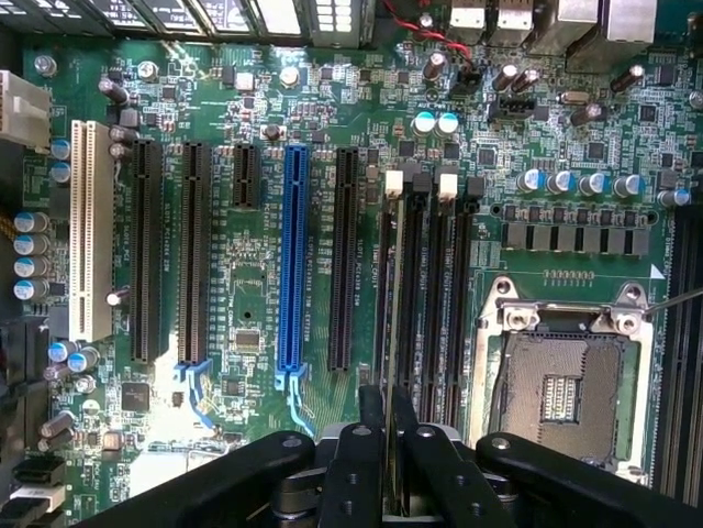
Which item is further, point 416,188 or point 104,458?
point 104,458

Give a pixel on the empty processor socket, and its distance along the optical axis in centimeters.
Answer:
(566, 385), 18.4 centimeters

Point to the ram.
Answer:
(392,319)

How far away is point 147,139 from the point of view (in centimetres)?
17.0

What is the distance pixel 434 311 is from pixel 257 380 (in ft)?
0.27

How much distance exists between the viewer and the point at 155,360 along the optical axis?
0.605ft

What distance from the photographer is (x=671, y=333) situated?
18.4cm

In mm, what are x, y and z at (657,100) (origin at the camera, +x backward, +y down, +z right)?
(-179, -71, 129)

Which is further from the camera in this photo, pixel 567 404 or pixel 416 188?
pixel 567 404

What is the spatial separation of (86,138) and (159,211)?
38 mm

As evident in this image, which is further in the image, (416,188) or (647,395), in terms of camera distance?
(647,395)

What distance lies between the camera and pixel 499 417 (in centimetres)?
18.4

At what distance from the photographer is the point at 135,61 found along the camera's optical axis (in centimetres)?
17.7

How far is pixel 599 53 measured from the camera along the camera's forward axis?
0.16 metres

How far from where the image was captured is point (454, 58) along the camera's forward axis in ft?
0.58

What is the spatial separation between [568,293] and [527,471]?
0.11m

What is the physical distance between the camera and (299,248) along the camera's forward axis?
17.4cm

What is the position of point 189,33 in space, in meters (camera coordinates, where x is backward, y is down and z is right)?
(-0.174, -0.096, -0.066)

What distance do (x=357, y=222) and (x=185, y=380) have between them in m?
0.10
